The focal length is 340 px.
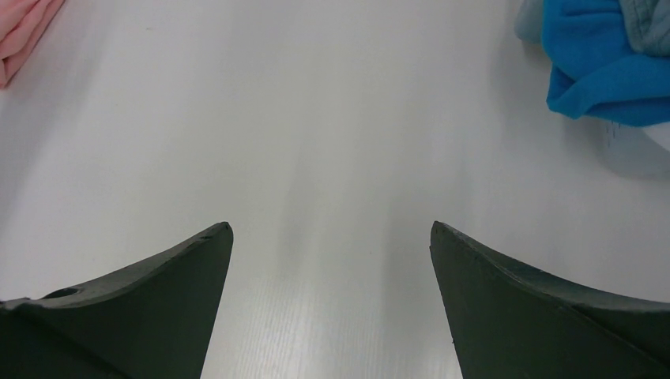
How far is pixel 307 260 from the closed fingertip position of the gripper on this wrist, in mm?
141

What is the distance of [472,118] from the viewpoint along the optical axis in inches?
11.72

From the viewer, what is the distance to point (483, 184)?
275mm

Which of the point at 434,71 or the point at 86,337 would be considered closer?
the point at 86,337

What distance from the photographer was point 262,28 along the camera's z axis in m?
0.392

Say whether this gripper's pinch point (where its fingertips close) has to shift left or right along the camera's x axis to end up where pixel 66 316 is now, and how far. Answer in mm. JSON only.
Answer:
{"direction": "left", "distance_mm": 45}

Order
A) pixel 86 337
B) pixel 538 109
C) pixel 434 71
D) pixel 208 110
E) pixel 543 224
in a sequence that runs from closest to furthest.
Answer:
1. pixel 86 337
2. pixel 543 224
3. pixel 538 109
4. pixel 434 71
5. pixel 208 110

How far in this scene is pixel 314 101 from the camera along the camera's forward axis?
13.40 inches

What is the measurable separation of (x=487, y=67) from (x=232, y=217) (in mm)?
272

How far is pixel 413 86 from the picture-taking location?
32.2 centimetres

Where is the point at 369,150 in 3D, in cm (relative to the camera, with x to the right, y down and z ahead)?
(3.2, -3.7, 30.8)

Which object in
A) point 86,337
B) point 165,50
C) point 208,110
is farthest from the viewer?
point 165,50

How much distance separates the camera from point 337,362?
0.822ft

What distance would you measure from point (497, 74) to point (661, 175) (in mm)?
145

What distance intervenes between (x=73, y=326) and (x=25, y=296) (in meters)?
0.383

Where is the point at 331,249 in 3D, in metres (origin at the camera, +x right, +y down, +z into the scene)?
(-0.002, 0.049, 0.282)

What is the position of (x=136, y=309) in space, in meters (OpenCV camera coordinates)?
(-0.045, 0.027, 0.078)

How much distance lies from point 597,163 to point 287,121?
10.46 inches

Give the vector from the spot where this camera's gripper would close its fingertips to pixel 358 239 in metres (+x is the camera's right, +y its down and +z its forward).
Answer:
(0.022, 0.023, 0.131)

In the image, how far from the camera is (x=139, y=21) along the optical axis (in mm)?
448

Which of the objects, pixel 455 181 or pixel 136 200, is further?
pixel 136 200

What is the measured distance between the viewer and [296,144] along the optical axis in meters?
0.327

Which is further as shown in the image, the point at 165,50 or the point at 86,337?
the point at 165,50

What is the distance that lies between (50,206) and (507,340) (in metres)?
0.450

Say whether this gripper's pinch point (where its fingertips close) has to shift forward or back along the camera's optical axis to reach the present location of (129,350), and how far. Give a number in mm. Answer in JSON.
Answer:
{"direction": "back", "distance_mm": 74}

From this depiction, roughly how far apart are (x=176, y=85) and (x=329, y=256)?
27.2 centimetres

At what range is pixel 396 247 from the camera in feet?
0.892
